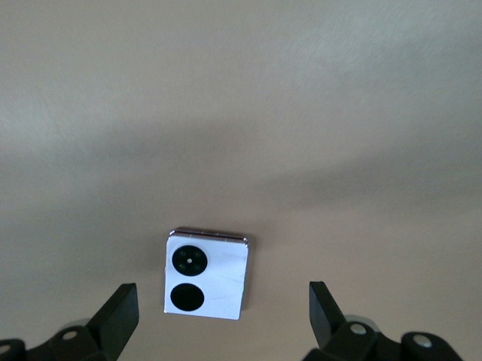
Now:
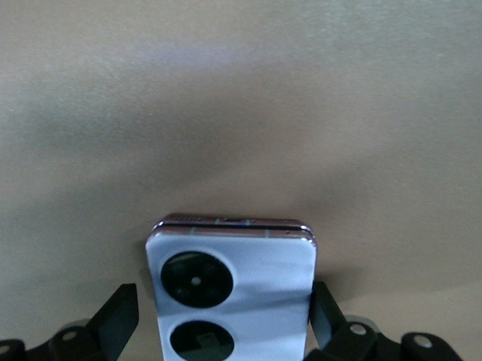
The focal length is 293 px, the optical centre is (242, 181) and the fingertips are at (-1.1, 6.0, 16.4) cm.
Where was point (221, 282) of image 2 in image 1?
[202, 262]
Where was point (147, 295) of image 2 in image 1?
[158, 273]
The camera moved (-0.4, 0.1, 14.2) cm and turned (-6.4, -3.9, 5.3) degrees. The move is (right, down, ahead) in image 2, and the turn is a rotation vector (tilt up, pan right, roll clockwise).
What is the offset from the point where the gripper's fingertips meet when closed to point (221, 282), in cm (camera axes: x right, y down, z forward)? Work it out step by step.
Match in image 1: (202, 262)
Lens distortion: small
Without the rotation = (202, 262) rotated by (6.4, 3.9, -5.3) degrees = (229, 230)
Disparity in y = 230 - 282 = -52 px
Pixels from centre = 230 - 181 = 49 px
Depth = (focal length × move down - pixels from centre × move ahead) / disparity = (293 × 0.1 - 49 × 14.2) / (-52) = (29.3 - 695.8) / (-52) = -666.5 / (-52) = 12.8 cm
Right of the camera = (x - centre x) × depth / focal length = (221 - 242) × 12.8 / 293 = -0.9 cm
Down from the camera = (y - centre y) × depth / focal length = (282 - 181) × 12.8 / 293 = 4.4 cm
Offset = (right, down, depth) - fingertips = (-0.9, 4.4, 12.8) - (-1.1, 6.0, 16.4) = (0.2, -1.6, -3.6) cm
Between the fingers? no
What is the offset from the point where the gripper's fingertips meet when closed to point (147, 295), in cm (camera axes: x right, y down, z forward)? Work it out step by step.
Match in image 1: (158, 273)
Lens distortion: small
Without the rotation = (158, 273) rotated by (6.4, 3.9, -5.3) degrees = (188, 243)
Disparity in y = 243 - 295 = -52 px
Pixels from centre = 243 - 181 = 62 px
Depth = (focal length × move down - pixels from centre × move ahead) / disparity = (293 × 0.1 - 62 × 14.2) / (-52) = (29.3 - 880.4) / (-52) = -851.1 / (-52) = 16.4 cm
Right of the camera = (x - centre x) × depth / focal length = (147 - 242) × 16.4 / 293 = -5.3 cm
Down from the camera = (y - centre y) × depth / focal length = (295 - 181) × 16.4 / 293 = 6.4 cm
Offset = (right, down, depth) - fingertips = (-5.3, 6.4, 16.4) - (-1.1, 6.0, 16.4) = (-4.2, 0.4, 0.0) cm
Between the fingers? maybe
